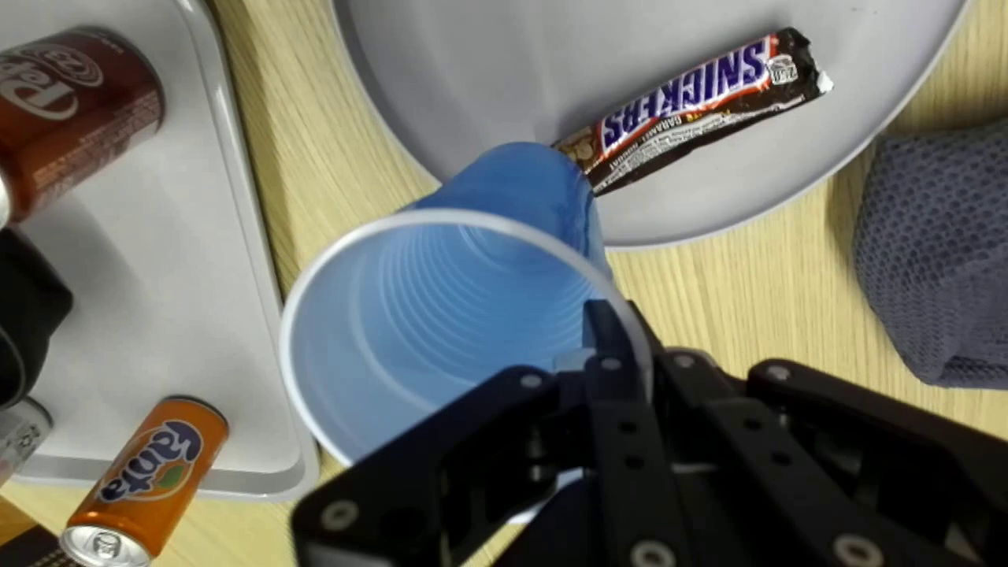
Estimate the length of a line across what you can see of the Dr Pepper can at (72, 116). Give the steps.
Physical span ~ 6.2 cm
Endpoints: (46, 37), (91, 174)
Span in the image = sqrt((91 - 46)**2 + (174 - 37)**2) = 144 px
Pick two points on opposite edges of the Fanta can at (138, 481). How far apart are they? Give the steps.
Physical span ~ 5.6 cm
Endpoints: (113, 462), (183, 515)
Span in the image = sqrt((183 - 113)**2 + (515 - 462)**2) = 88 px
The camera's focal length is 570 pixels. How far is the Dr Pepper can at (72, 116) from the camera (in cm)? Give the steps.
Distance from the camera = focal length * physical span / span in the image = 570 * 6.2 / 144 = 24.5 cm
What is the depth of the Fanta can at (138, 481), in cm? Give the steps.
Distance from the camera = focal length * physical span / span in the image = 570 * 5.6 / 88 = 36.3 cm
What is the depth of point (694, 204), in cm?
30.1
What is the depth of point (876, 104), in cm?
26.2
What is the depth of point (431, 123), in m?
0.286
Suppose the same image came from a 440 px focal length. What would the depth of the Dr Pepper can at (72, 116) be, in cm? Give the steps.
Distance from the camera = focal length * physical span / span in the image = 440 * 6.2 / 144 = 18.9 cm
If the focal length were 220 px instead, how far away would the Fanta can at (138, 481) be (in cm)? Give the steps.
Distance from the camera = focal length * physical span / span in the image = 220 * 5.6 / 88 = 14.0 cm
